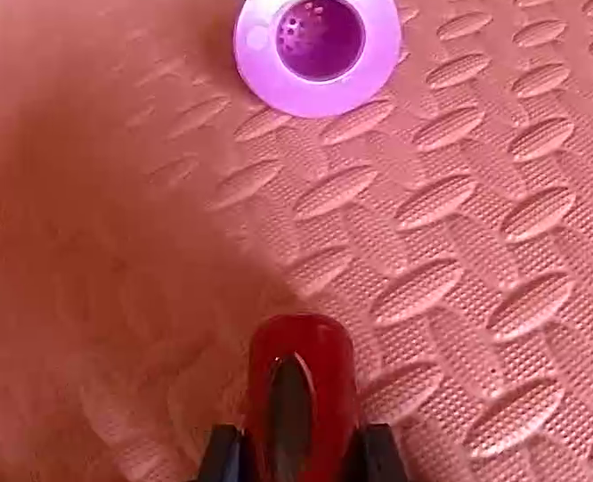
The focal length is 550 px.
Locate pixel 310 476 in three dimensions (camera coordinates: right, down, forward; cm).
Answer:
(0.3, 4.5, 9.9)

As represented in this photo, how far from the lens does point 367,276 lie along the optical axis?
152 millimetres

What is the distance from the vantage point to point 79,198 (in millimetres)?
196

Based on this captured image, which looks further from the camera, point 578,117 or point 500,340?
point 578,117

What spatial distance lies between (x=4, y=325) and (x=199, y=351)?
77 mm

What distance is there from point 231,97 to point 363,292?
101mm

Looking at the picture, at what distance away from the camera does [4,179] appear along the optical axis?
0.21 metres

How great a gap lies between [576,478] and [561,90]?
13.5cm

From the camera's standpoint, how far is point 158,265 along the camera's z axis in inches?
6.69

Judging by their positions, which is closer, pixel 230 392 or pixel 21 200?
pixel 230 392

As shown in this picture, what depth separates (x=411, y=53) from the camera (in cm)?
20.3

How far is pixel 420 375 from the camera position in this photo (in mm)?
133

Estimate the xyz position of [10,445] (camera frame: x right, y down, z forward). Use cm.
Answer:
(-8.9, 6.1, 14.4)

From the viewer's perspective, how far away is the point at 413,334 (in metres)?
0.14

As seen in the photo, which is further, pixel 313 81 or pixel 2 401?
pixel 313 81

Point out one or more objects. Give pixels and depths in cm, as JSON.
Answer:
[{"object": "glossy red cylinder", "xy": [303, 474], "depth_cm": 9.9}, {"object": "mat", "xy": [580, 251], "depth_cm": 14.2}]

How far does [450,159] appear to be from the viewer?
0.17 metres

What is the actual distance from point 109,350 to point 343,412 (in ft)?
0.27
